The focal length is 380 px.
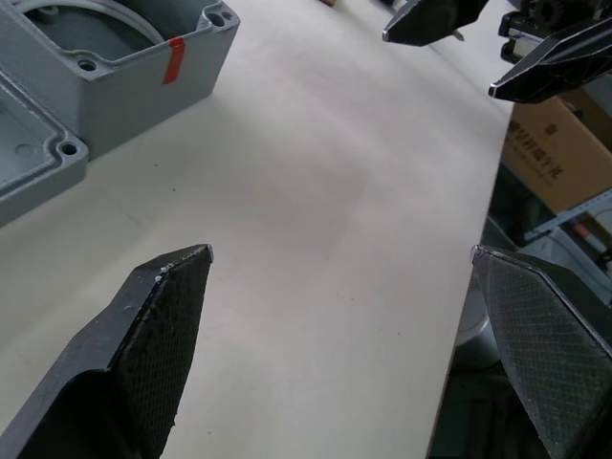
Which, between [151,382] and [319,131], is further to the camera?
[319,131]

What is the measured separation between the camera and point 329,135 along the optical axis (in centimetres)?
22.7

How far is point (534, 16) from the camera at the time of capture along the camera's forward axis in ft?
0.68

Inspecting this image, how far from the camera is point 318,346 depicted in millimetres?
158

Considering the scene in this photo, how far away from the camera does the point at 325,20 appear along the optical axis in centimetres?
29.0

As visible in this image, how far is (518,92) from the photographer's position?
17.3 cm

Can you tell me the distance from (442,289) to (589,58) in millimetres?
128

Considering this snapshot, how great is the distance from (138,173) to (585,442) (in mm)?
162

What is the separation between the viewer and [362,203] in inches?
8.39

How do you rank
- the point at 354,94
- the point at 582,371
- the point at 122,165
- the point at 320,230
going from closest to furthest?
the point at 582,371
the point at 122,165
the point at 320,230
the point at 354,94

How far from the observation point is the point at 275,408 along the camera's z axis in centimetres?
13.4

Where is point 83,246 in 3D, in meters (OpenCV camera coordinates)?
(-0.080, 0.006, 0.133)

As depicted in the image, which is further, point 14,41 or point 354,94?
point 354,94

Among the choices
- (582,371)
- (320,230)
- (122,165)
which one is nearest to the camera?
(582,371)

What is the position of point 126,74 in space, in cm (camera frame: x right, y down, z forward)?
(-6.3, -5.4, 12.9)

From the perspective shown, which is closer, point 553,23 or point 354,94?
point 553,23

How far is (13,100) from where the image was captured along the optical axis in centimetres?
13.3

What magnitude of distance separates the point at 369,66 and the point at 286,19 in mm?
71

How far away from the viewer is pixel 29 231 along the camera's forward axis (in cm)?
12.7

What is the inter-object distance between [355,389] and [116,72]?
0.492 ft

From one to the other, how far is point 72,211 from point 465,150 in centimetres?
26.9

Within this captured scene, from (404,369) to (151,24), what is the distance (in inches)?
8.01

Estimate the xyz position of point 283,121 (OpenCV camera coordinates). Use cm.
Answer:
(-1.4, -6.1, 21.4)
